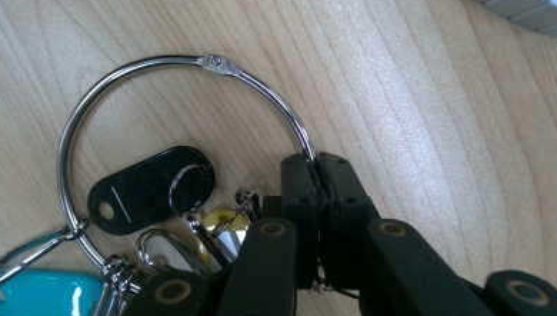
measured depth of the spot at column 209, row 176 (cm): 10.5
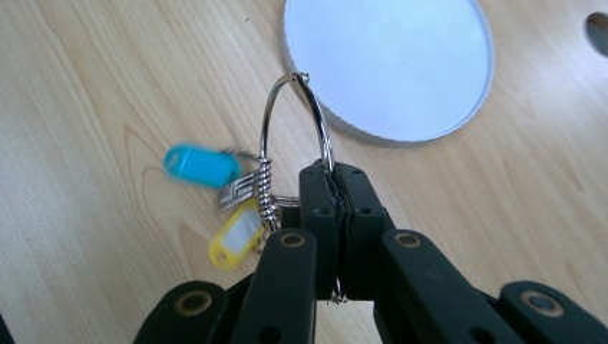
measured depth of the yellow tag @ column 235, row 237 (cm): 19.5
